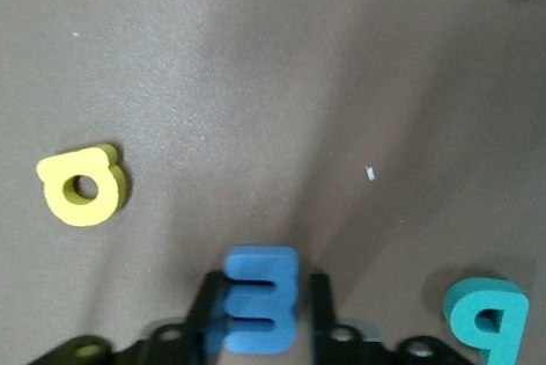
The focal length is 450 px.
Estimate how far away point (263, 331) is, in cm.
15.1
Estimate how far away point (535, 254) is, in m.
0.151
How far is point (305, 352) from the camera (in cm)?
16.0
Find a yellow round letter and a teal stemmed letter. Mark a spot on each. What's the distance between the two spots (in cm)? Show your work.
Yellow round letter: pixel (83, 184), depth ≈ 15.2 cm
Teal stemmed letter: pixel (487, 320), depth ≈ 15.4 cm
Gap in the image plane ≈ 14.6 cm
Depth gap = 15.4 − 15.2 = 0.2 cm
Total distance = √(gap in the image plane² + depth gap²) = √(14.6² + 0.2²) = 14.6 cm
